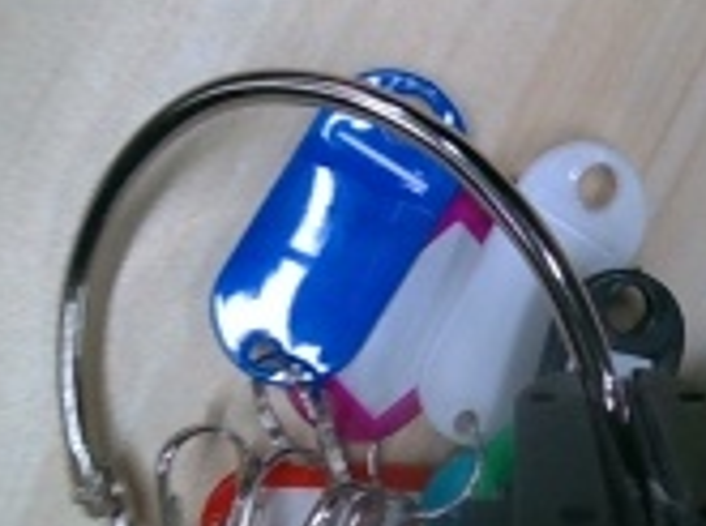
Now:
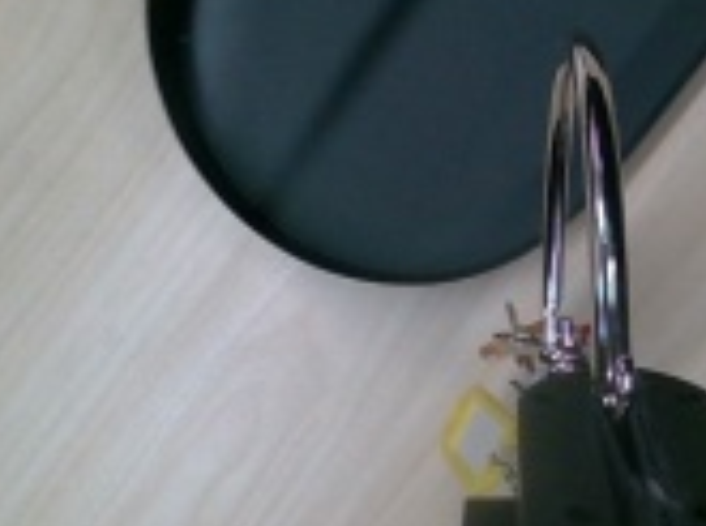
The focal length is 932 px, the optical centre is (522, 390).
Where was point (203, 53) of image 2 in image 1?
out of view
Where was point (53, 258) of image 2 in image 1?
out of view
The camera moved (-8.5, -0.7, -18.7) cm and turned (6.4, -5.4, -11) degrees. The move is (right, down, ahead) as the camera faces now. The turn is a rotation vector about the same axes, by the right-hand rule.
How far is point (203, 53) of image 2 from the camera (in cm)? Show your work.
Same point in image 1: out of view, so can't triangulate
Depth by eye: about 30.0 cm
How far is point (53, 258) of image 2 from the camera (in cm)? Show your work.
Same point in image 1: out of view, so can't triangulate
Depth by eye: about 31.2 cm
